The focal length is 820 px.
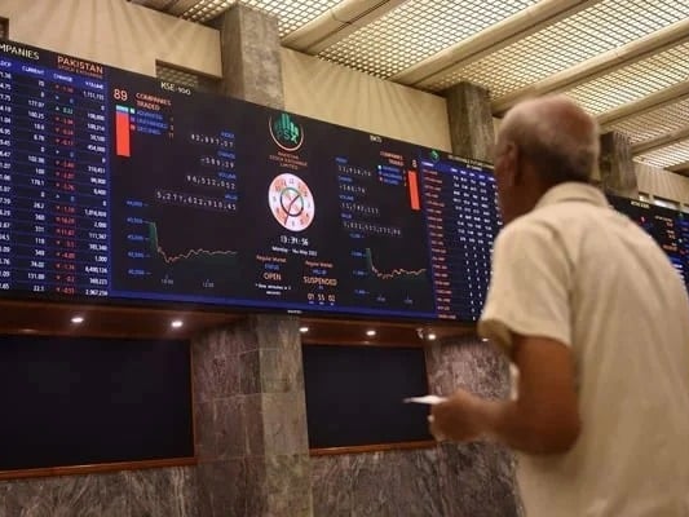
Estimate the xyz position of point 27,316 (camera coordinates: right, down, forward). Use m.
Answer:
(-2.26, 0.41, 5.79)

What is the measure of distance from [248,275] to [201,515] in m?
2.10

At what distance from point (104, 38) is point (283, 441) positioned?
147 inches

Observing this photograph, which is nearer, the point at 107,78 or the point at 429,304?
the point at 107,78

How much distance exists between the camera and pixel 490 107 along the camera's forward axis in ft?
33.3

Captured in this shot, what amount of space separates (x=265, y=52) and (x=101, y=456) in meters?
3.88

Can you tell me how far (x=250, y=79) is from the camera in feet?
24.4

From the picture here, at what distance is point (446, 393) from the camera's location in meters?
9.26

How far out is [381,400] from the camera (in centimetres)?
874

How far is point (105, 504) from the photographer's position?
6299 mm

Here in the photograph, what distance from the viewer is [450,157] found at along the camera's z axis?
8.42 metres

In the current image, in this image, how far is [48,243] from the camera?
17.4 ft

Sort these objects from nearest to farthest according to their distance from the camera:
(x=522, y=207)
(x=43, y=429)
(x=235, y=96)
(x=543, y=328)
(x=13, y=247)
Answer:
1. (x=543, y=328)
2. (x=522, y=207)
3. (x=13, y=247)
4. (x=43, y=429)
5. (x=235, y=96)

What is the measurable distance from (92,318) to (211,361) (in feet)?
4.10

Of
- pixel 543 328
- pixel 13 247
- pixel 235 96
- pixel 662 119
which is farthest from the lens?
pixel 662 119

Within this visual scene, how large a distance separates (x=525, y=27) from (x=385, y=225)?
257 cm

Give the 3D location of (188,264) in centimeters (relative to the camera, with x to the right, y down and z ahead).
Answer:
(-115, 4, 600)

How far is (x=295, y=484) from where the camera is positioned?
648 centimetres

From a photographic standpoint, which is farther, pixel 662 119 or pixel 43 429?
pixel 662 119

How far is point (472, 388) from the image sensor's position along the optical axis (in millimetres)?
8815

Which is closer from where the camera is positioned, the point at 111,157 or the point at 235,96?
the point at 111,157

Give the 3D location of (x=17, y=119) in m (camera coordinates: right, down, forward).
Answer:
(-2.18, -0.92, 5.40)

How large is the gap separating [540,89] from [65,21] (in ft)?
18.5
